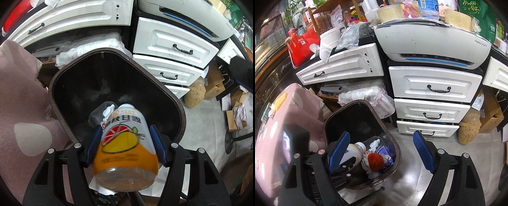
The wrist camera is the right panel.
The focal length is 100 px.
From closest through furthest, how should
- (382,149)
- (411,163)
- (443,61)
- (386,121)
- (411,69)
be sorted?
(443,61) < (411,69) < (382,149) < (411,163) < (386,121)

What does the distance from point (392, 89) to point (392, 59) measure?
0.575 feet

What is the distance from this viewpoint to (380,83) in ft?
1.60

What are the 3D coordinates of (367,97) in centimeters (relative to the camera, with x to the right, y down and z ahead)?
(-7.4, -4.6, 47.9)

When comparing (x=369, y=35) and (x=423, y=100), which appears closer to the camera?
(x=369, y=35)

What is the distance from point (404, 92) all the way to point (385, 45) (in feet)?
0.79

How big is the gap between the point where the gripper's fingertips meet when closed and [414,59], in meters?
0.28

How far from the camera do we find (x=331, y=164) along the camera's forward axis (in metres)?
0.06

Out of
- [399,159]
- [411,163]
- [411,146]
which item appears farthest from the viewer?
[411,146]

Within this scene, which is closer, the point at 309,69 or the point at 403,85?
the point at 403,85

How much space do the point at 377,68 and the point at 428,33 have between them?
23.8cm

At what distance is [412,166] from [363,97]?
0.59 meters

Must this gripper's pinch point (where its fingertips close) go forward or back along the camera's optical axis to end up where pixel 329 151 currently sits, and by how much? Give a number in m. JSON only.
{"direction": "back", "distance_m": 0.057}

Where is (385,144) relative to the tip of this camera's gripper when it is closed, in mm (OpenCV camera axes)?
(15, 168, 363)

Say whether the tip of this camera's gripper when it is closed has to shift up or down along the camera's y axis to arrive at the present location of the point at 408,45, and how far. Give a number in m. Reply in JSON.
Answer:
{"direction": "up", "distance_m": 0.221}

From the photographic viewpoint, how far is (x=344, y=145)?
0.313 feet

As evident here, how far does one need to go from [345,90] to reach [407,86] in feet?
1.40

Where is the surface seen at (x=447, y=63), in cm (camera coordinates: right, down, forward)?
(22.9, -14.9, 26.0)

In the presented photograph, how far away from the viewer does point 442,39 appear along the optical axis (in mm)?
183

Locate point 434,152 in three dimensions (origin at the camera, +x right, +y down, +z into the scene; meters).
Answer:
(0.048, 0.041, 0.071)

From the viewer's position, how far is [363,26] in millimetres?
260

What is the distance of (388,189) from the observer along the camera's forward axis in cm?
51.5

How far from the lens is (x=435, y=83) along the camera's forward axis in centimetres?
34.7

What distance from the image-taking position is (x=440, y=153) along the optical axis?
0.07m

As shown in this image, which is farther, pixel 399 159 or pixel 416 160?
pixel 416 160

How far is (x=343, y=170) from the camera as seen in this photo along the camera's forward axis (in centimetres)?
13.6

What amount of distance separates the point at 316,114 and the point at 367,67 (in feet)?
1.00
